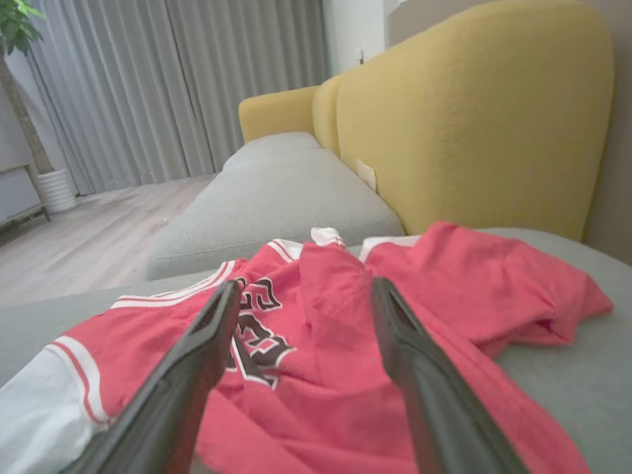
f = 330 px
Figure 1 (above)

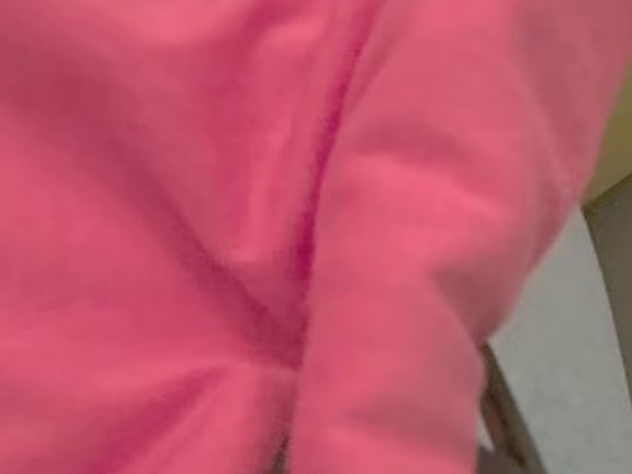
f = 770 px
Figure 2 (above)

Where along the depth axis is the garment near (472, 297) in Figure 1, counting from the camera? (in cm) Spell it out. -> twenty-five centimetres
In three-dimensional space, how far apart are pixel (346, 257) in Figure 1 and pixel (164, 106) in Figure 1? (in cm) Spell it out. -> three hundred eighty-five centimetres
